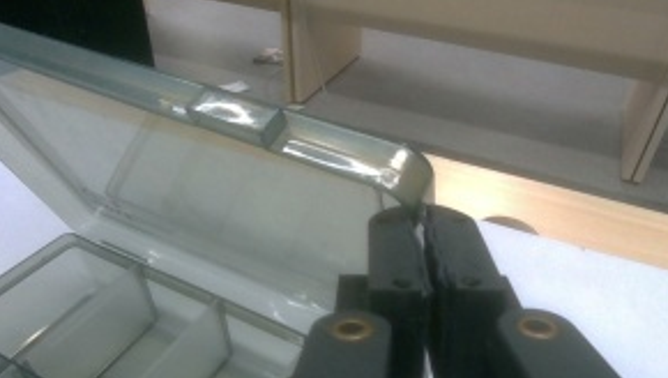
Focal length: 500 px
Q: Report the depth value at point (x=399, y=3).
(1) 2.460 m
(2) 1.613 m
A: (2) 1.613 m
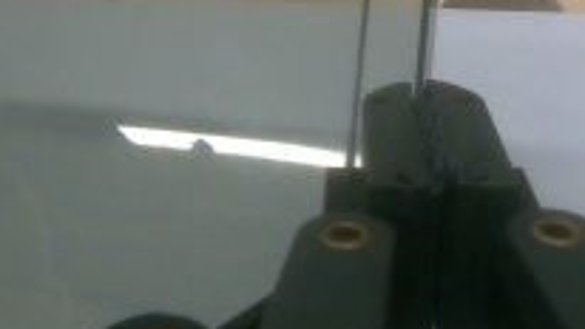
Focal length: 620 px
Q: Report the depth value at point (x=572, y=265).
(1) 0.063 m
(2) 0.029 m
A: (1) 0.063 m
